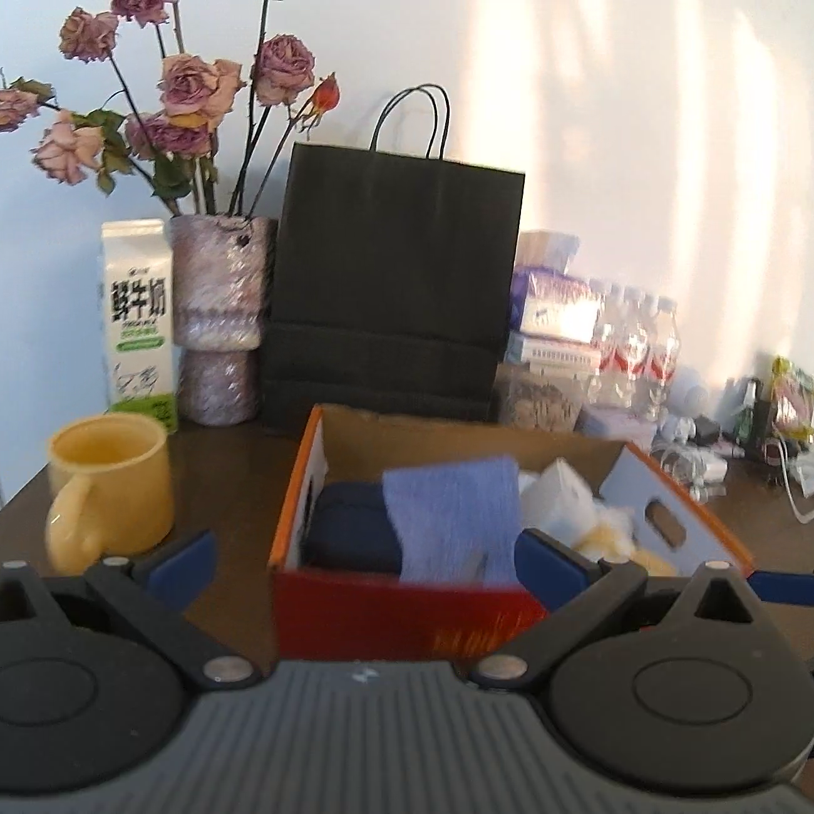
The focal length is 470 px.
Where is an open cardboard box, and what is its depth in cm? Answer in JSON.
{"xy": [408, 605], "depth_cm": 22.4}
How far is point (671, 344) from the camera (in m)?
0.58
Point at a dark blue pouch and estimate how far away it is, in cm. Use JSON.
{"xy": [347, 533], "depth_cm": 29.6}
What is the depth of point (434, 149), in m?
0.52
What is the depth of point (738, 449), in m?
0.63
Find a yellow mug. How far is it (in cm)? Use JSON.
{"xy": [110, 493], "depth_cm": 27.8}
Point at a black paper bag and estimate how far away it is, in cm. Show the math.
Position in the image: (389, 282)
Endpoints: (268, 285), (510, 310)
Size in the image = sqrt((510 - 268)^2 + (310 - 285)^2) = 243 px
True size ≈ 26.2 cm
Depth = focal length * true size / size in the image = 470 * 26.2 / 243 = 50.7 cm
